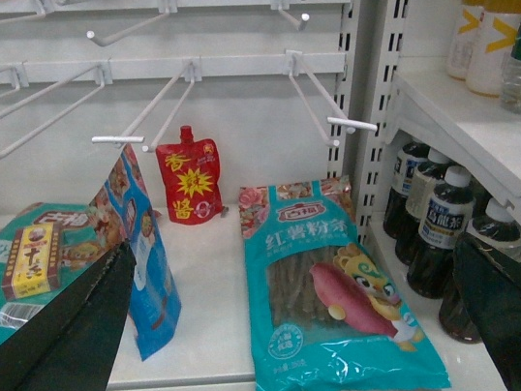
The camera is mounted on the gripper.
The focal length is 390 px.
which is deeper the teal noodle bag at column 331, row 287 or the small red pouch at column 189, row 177 small red pouch
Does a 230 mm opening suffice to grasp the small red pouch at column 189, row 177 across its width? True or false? True.
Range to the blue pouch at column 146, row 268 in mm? 437
